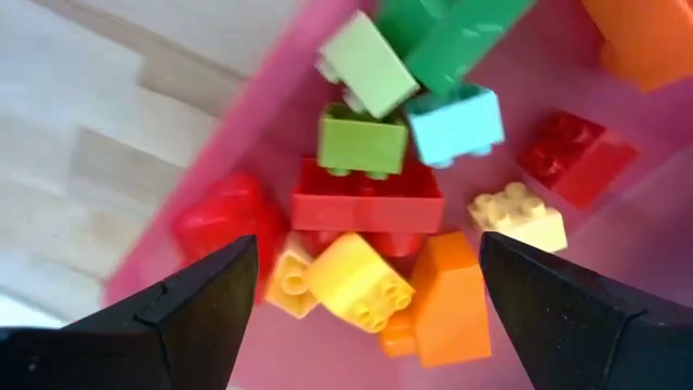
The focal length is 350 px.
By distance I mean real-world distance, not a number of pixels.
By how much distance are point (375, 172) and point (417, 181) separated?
0.022 m

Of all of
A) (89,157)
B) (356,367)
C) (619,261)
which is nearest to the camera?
(89,157)

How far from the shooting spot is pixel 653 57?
4.57 inches

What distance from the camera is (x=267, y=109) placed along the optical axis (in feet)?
0.530

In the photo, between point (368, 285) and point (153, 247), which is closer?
point (153, 247)

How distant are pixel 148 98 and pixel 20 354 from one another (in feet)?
0.487

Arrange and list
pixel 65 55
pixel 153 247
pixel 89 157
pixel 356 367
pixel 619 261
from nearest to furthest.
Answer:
pixel 153 247, pixel 65 55, pixel 89 157, pixel 619 261, pixel 356 367

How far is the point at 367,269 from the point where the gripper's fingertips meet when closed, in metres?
0.050

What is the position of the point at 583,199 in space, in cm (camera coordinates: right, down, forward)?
(10.1, 0.3, 14.8)

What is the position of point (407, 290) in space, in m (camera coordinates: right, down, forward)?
(0.031, 0.048, 0.173)

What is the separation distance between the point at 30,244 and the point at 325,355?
0.602ft

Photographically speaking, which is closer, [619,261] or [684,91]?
[684,91]

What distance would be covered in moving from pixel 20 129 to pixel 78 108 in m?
0.032

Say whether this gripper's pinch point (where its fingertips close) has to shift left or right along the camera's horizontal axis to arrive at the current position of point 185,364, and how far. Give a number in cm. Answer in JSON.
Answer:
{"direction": "left", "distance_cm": 4.0}

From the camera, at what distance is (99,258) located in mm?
197

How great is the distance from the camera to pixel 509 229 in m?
0.153

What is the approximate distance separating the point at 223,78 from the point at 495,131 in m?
0.116

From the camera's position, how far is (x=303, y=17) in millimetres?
145

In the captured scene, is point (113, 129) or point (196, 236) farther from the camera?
point (113, 129)

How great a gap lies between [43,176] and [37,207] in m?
0.020

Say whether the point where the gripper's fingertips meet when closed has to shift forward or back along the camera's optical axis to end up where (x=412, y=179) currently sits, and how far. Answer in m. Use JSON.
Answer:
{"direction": "forward", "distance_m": 0.044}

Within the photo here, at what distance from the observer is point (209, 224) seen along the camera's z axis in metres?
0.131

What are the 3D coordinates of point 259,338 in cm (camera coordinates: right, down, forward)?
(-5.5, 9.3, 22.6)

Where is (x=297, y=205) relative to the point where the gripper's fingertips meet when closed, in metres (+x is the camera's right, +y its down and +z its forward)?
(-0.030, -0.014, 0.036)

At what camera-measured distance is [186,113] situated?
0.532 ft

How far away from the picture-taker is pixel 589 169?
14.2 centimetres

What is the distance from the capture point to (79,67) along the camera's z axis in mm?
153
